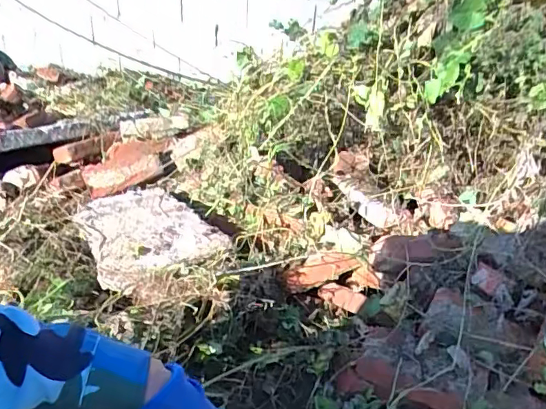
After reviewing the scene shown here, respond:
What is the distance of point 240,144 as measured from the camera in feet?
4.480

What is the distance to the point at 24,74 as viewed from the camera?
256.7 centimetres

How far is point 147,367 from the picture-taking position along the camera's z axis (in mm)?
403

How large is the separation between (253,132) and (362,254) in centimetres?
41.9

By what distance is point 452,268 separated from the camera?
42.11 inches

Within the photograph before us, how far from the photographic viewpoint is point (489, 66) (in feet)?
2.830

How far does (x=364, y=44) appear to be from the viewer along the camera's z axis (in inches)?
38.75

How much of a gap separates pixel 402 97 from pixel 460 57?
116 millimetres

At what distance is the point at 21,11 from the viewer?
251.2cm

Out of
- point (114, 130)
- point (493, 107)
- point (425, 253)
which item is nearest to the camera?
point (493, 107)

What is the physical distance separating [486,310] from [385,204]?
38.7cm

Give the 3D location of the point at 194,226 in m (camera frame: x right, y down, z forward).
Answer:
(-0.194, 0.054, 1.251)

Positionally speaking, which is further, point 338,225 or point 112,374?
point 338,225

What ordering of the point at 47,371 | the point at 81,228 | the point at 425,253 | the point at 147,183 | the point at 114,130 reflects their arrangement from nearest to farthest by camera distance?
the point at 47,371 < the point at 425,253 < the point at 81,228 < the point at 147,183 < the point at 114,130

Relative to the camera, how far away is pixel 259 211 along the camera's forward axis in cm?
133.7

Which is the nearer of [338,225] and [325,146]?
[338,225]

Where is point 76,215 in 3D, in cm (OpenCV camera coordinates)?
(-49.7, 2.9, 127.2)

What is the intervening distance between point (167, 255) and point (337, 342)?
42.1 centimetres

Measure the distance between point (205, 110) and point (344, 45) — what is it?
0.617 m

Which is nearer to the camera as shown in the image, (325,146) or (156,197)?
(156,197)

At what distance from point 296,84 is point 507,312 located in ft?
2.220

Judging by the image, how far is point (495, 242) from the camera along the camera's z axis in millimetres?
1076

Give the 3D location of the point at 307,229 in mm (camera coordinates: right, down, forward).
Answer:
(85, 62, 1250)
